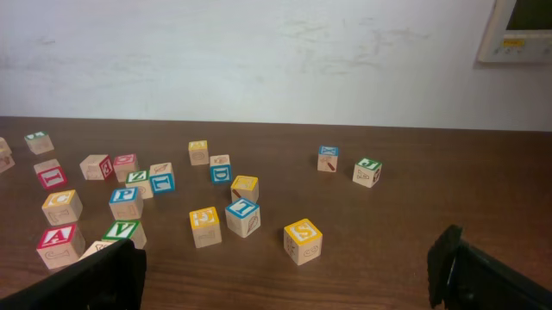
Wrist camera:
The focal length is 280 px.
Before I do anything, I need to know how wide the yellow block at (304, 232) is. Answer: 28 millimeters
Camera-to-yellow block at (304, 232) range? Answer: 301 millimeters
